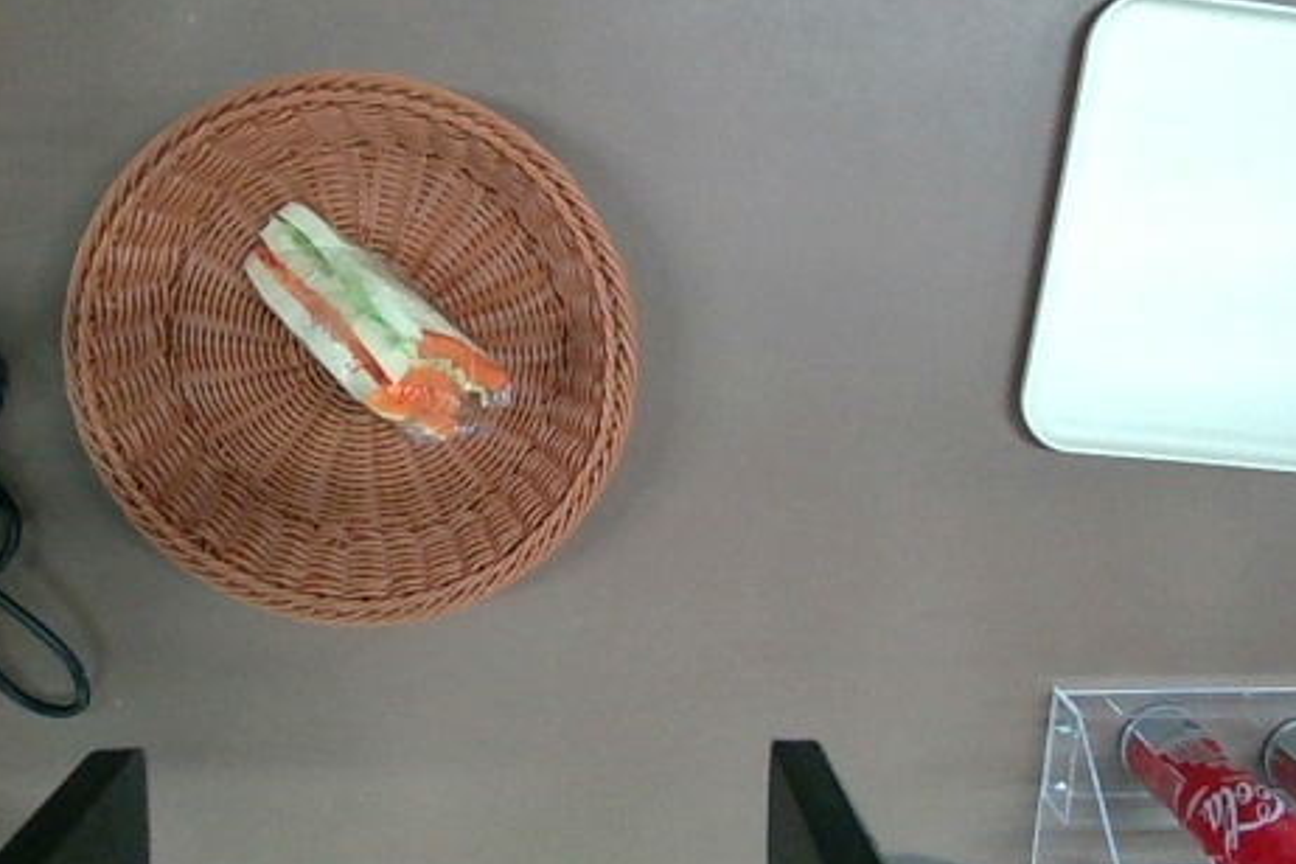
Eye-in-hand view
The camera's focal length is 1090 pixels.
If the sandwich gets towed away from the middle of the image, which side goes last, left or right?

right

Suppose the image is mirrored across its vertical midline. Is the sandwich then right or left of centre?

right

